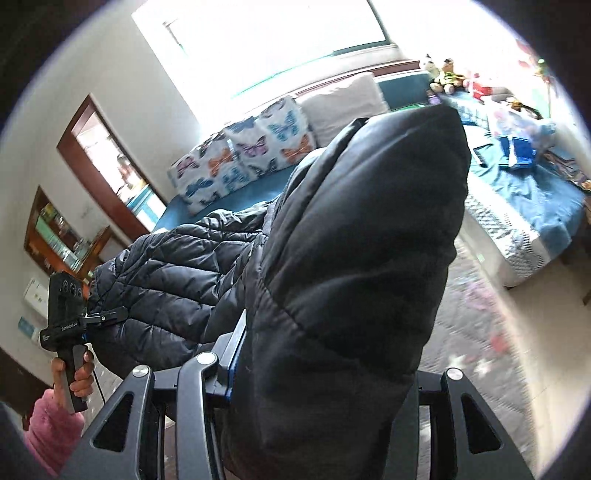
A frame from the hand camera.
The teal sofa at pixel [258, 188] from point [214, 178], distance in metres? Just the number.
0.38

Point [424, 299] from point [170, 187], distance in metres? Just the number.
2.10

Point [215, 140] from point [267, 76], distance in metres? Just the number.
1.09

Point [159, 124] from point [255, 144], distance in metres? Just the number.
0.91

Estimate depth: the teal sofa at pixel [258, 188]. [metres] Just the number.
1.40

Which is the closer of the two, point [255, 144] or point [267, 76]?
point [255, 144]

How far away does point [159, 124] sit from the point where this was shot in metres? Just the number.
1.37

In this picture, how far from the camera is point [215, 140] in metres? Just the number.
1.34

